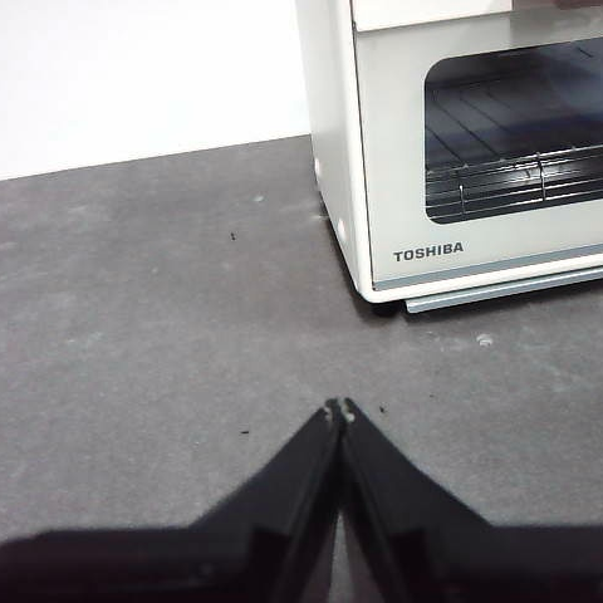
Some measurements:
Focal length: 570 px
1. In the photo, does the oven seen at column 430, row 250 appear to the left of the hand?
No.
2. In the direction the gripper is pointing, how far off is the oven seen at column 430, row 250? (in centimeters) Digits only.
21.7
